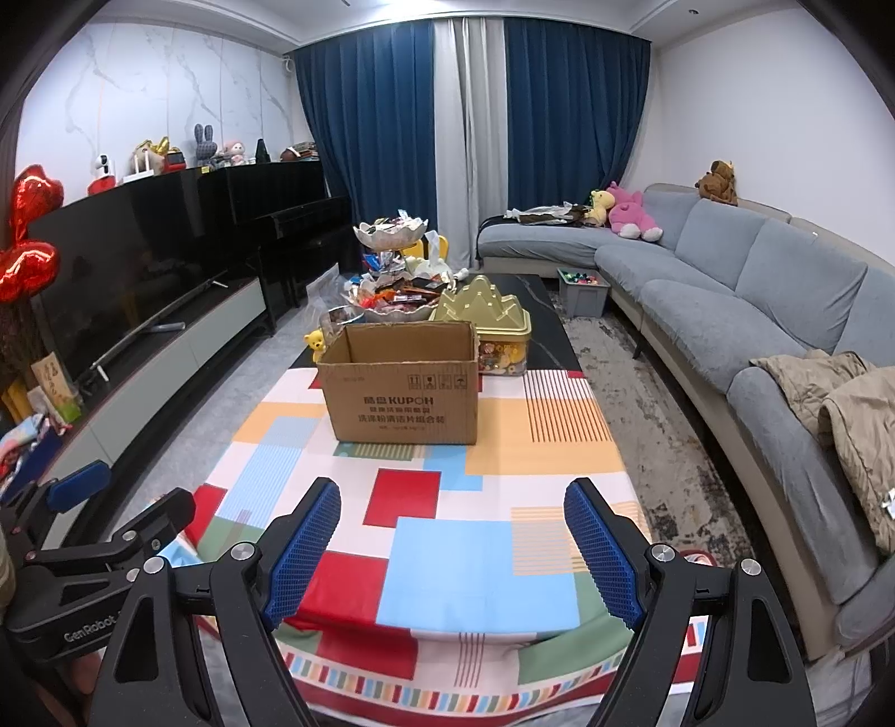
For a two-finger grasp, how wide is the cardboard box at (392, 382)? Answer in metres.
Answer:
~0.229 meters
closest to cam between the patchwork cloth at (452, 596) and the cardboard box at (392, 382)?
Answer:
The patchwork cloth
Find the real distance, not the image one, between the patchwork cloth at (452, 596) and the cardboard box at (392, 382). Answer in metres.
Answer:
~0.291 meters
